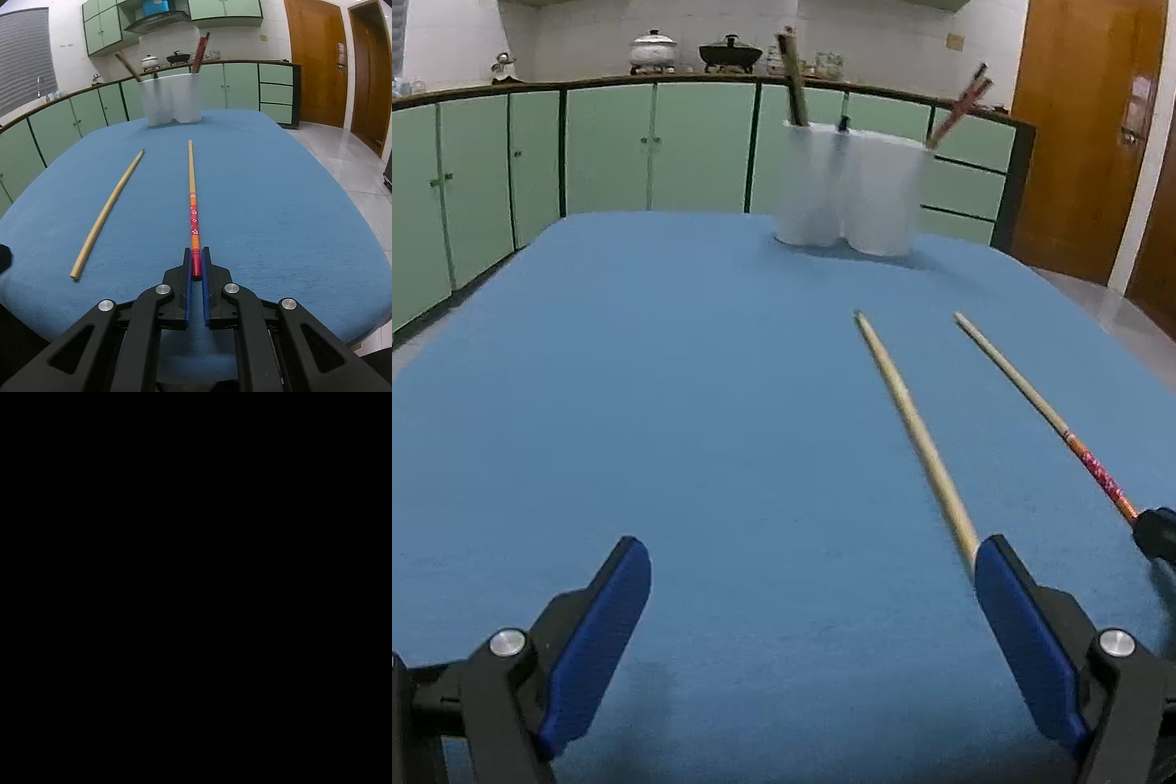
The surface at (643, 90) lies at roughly 1883 mm from the camera.
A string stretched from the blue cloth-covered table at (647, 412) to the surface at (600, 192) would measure 2318 mm.
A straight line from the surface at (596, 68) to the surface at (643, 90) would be 774 mm long.
